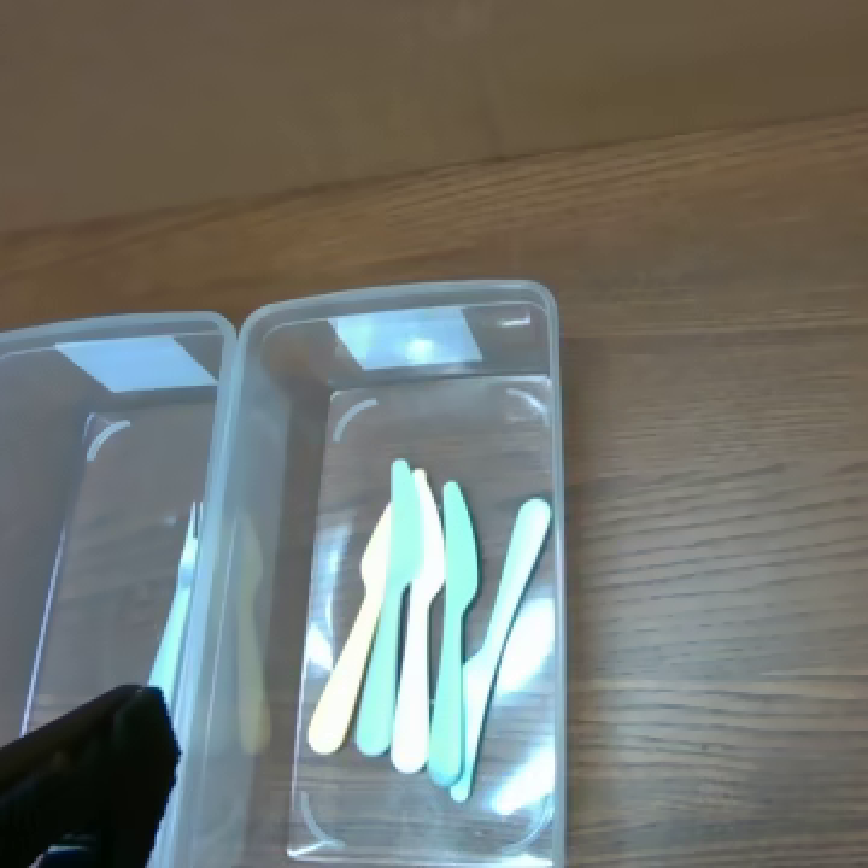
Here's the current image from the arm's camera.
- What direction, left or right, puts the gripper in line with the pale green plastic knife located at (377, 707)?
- Left.
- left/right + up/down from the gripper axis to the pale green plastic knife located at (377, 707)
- Left: 3.6 inches and down: 10.4 inches.
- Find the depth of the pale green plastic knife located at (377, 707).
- 17.9 inches.
